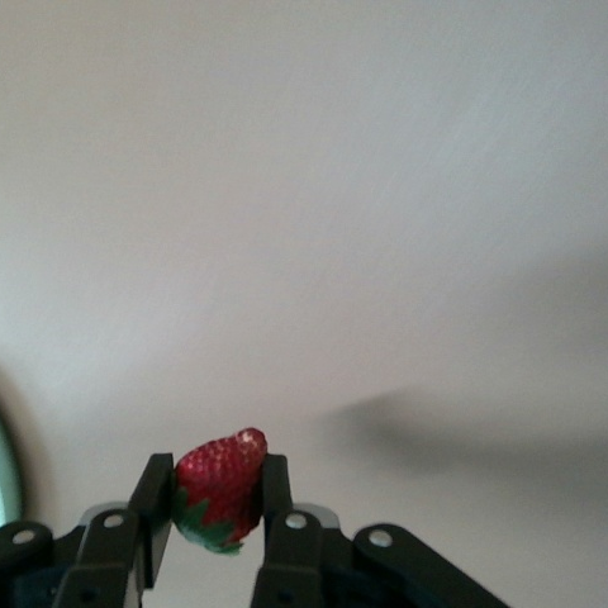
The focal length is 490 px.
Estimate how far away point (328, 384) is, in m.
0.222
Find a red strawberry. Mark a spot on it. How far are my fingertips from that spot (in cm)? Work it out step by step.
Where the fingertips would meet: at (220, 484), depth: about 16.4 cm
Red strawberry: at (214, 488), depth: about 14.3 cm
Forward = object depth - fingertip depth = 14.3 - 16.4 = -2.1 cm
Right of the fingertips: about 0.0 cm
Down from the fingertips: about -0.6 cm
Distance = sqrt(forward^2 + right^2 + down^2) = sqrt((-2.1)^2 + 0.0^2 + (-0.6)^2) = 2.2 cm
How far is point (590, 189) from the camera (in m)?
0.151
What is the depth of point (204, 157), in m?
0.238
